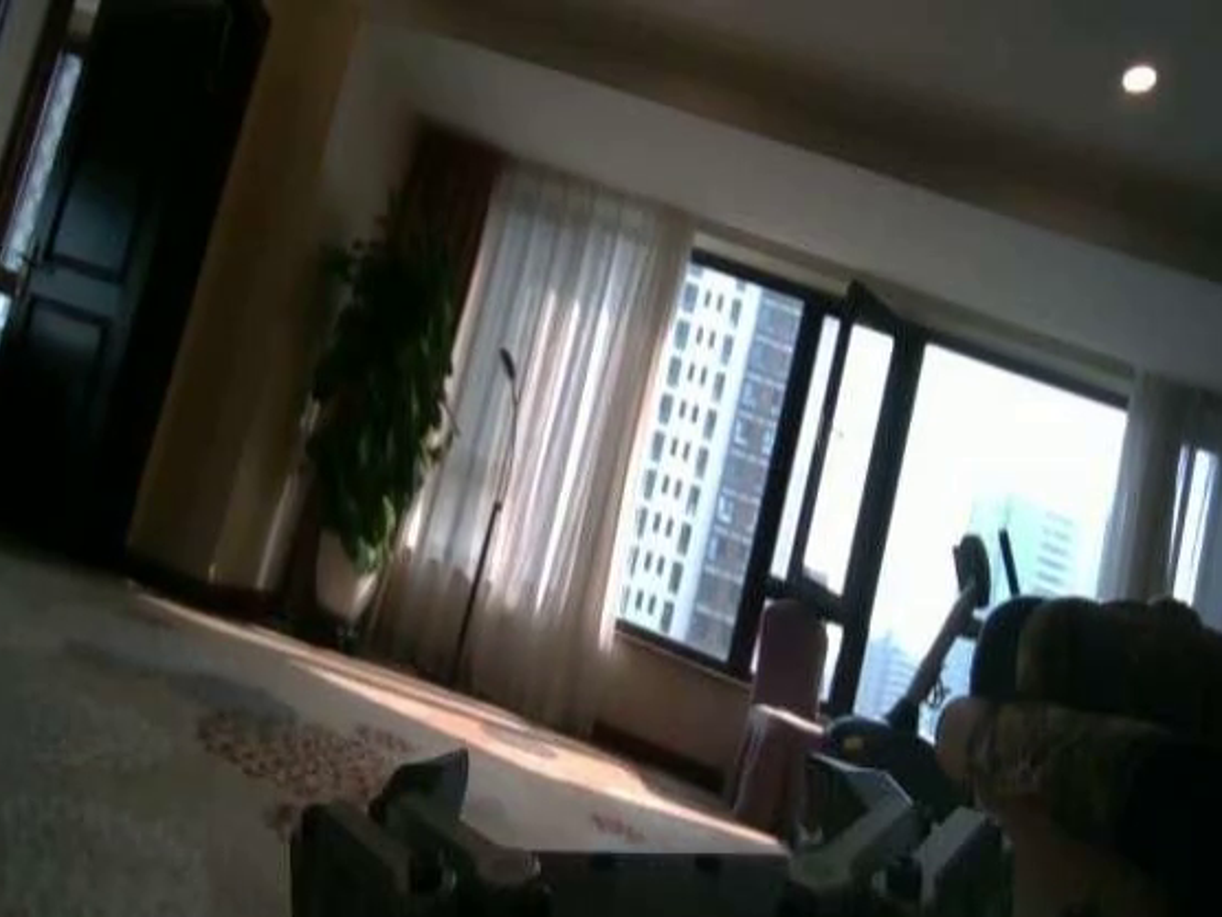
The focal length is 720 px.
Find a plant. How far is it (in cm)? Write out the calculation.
Position in the image: (376, 445)
Edges: (312, 393), (443, 403)
Size in pixels = sqrt((443 - 312)^2 + (403 - 393)^2) = 131 px
Actual size: about 60.9 cm
Depth = focal length * actual size / size in pixels = 720 * 60.9 / 131 = 334.7 cm
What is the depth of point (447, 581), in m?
4.028
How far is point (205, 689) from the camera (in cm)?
205.0
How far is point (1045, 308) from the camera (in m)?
3.534
